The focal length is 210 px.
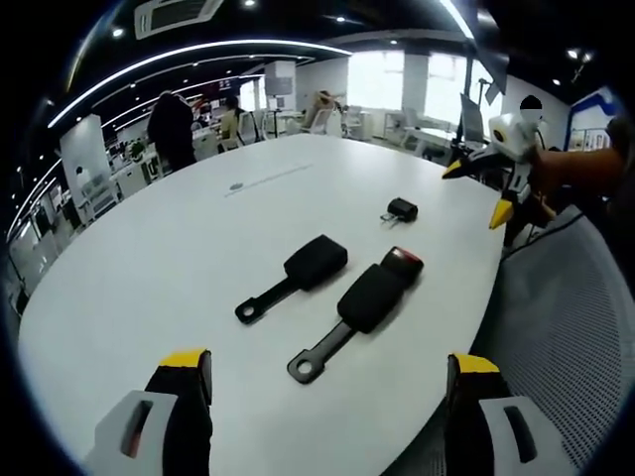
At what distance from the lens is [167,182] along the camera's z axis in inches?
23.16

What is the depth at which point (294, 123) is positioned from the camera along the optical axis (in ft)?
10.44

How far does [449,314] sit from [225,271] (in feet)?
1.01

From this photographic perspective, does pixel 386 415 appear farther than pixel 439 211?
No

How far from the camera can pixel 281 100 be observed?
11.804 ft

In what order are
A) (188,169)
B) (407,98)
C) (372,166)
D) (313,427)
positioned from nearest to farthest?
(313,427)
(372,166)
(188,169)
(407,98)

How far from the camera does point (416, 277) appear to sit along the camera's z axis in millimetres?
254

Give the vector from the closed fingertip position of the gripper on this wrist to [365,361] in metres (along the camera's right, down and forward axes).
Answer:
(0.035, 0.050, 0.075)

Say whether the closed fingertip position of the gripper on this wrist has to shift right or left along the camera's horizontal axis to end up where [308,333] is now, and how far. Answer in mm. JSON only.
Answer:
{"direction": "left", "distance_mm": 24}

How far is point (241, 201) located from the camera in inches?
16.98

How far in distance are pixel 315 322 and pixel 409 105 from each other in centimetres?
453.0

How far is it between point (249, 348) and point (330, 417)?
110 mm

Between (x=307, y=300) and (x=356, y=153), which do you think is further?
(x=356, y=153)

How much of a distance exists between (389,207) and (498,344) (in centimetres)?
30.3

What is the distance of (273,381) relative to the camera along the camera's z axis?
0.17 meters

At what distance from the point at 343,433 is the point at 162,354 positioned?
22.0cm

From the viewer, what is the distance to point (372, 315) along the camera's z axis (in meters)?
0.21

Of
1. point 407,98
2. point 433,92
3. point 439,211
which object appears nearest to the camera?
point 439,211

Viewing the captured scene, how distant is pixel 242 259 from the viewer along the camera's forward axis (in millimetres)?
297

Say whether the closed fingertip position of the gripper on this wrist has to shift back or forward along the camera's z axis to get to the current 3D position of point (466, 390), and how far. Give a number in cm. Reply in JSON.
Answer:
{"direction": "back", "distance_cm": 5.7}

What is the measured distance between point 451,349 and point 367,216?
0.882 feet

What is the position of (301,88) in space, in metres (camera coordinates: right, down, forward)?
(-0.659, -4.088, 4.047)

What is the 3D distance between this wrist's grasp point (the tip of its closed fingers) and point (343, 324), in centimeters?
10.5

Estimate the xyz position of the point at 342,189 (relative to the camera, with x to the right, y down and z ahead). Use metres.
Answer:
(0.034, -0.145, 0.465)

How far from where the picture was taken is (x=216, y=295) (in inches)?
9.73

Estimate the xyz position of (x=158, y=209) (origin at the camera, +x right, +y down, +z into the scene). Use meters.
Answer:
(-0.466, -0.120, 0.434)
